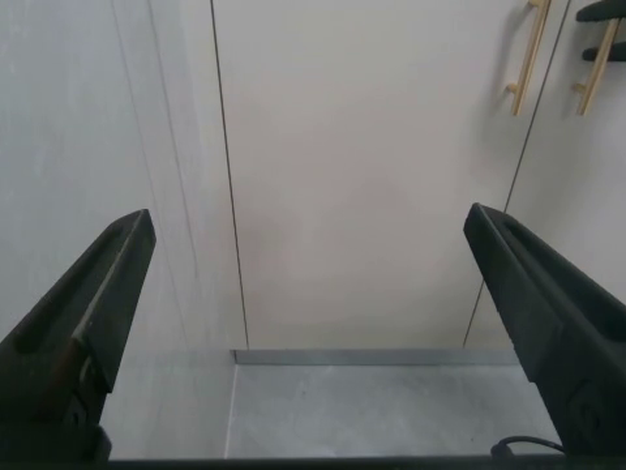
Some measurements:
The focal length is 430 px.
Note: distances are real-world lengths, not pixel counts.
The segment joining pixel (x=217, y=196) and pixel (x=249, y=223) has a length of seven centimetres.
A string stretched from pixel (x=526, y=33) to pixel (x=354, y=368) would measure sixty-seven centimetres.
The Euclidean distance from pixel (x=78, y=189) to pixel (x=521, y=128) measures sixty-one centimetres.
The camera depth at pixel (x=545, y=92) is sixty-two centimetres.
